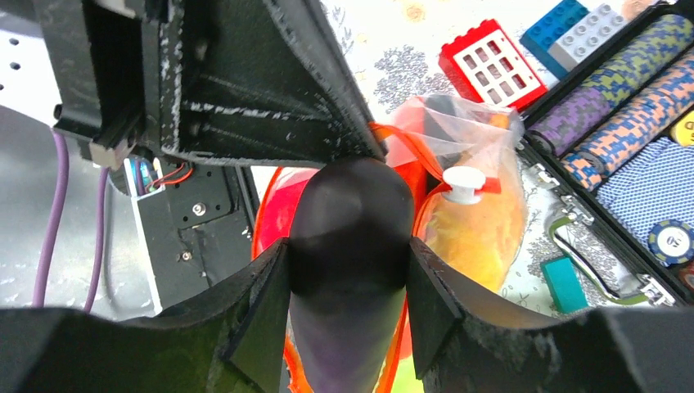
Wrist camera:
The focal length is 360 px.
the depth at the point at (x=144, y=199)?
From the viewpoint of this photo, the point at (x=144, y=199) is 41.0 centimeters away.

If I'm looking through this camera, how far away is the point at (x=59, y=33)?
The estimated depth of the point at (x=59, y=33) from the camera is 8.1 centimeters.

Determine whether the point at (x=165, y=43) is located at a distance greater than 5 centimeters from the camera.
yes

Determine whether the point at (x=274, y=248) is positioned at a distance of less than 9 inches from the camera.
yes

